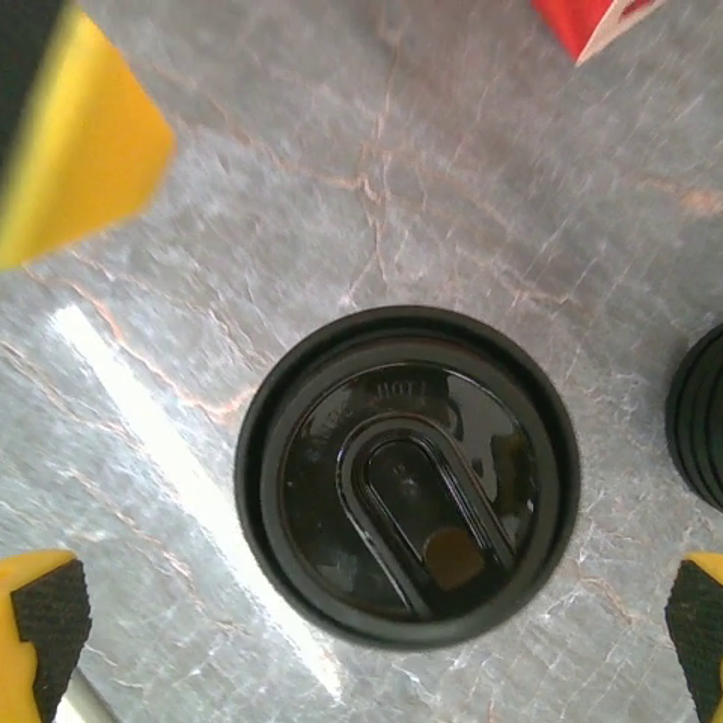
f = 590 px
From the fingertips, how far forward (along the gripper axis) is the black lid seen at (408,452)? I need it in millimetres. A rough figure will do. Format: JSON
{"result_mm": 53}
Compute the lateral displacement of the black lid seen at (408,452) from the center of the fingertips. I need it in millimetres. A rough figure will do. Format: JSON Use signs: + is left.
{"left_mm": -8}
